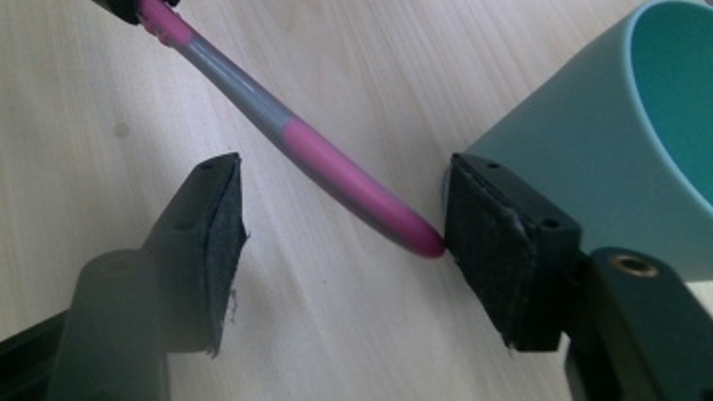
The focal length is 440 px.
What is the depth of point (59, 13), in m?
0.185
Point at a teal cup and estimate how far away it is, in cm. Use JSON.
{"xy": [613, 139], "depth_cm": 11.8}
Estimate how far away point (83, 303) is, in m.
0.061
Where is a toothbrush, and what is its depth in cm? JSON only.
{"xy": [331, 169], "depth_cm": 10.0}
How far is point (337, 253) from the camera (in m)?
0.181
